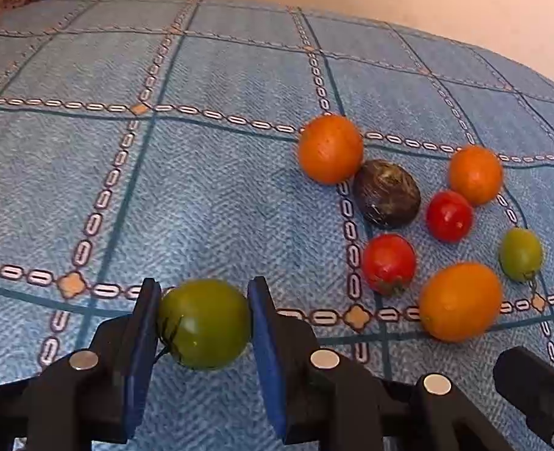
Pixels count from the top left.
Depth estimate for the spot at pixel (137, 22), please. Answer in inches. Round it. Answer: Approx. 12in
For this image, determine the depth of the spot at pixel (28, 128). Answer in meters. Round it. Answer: Approx. 0.19m
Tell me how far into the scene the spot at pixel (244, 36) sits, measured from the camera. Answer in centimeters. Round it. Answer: Approx. 32cm
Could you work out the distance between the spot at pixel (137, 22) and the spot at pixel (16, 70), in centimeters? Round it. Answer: Approx. 13cm
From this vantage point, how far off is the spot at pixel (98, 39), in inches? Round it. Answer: Approx. 11in
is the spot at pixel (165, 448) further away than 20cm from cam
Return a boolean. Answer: False
